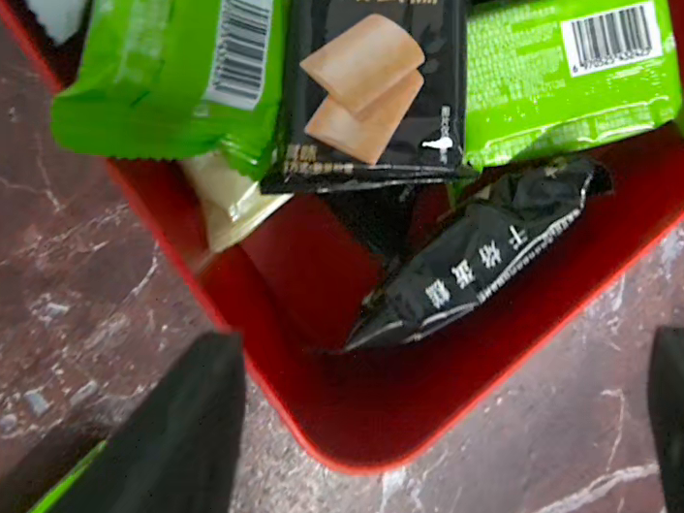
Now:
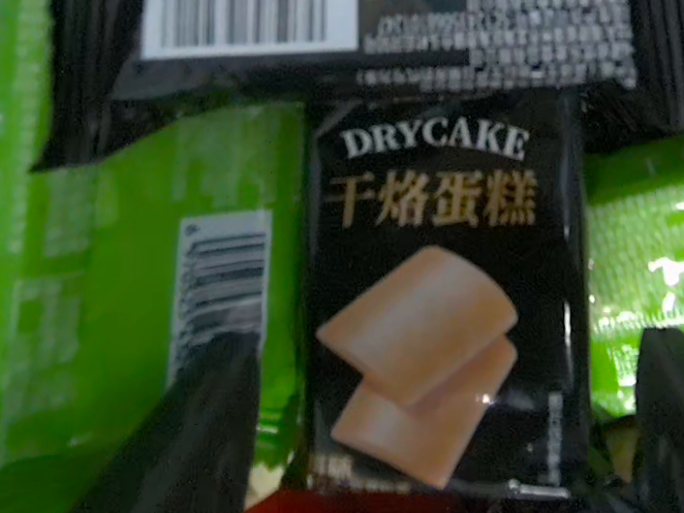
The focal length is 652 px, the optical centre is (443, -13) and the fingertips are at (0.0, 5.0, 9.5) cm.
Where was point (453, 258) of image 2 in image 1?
[387, 21]
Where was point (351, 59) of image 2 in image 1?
out of view
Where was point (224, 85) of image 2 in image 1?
out of view
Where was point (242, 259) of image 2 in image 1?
[255, 20]
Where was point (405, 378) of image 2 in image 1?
[354, 94]
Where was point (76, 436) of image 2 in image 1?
[160, 78]
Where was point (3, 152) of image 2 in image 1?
out of view
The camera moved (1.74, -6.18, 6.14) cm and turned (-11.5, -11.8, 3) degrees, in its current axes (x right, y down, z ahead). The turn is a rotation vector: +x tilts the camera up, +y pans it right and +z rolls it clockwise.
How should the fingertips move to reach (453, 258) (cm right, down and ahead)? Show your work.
Same point in image 1: (387, 21)
Lens distortion: small
Without the rotation = (387, 21) rotated by (11.5, 11.8, -3) degrees = (521, -112)
Disparity in y = -112 - 258 = -370 px
Pixels from centre = -112 - (-13) = -99 px
Depth = (focal length * move down - pixels from centre * move ahead) / disparity = (652 * (-6.18) - (-99) * 6.14) / (-370) = (-4029.36 - (-607.86)) / (-370) = -3421.5 / (-370) = 9.2 cm
Right of the camera ~ 0.1 cm
Down from the camera ~ 3.6 cm
Offset = (right, down, depth) - fingertips = (0.1, 3.6, 9.2) - (0.0, 5.0, 9.5) = (0.1, -1.4, -0.3) cm
Between the fingers? maybe
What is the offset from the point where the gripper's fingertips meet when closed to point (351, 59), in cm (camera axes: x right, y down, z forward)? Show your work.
Same point in image 1: out of view, so can't triangulate
Estimated depth ~ 7.9 cm
Right of the camera = (x - centre x) * depth / focal length = (351 - 443) * 7.9 / 652 = -1.1 cm
Down from the camera = (y - centre y) * depth / focal length = (59 - (-13)) * 7.9 / 652 = 0.9 cm
Offset = (right, down, depth) - fingertips = (-1.1, 0.9, 7.9) - (0.0, 5.0, 9.5) = (-1.1, -4.1, -1.6) cm
Between the fingers? no
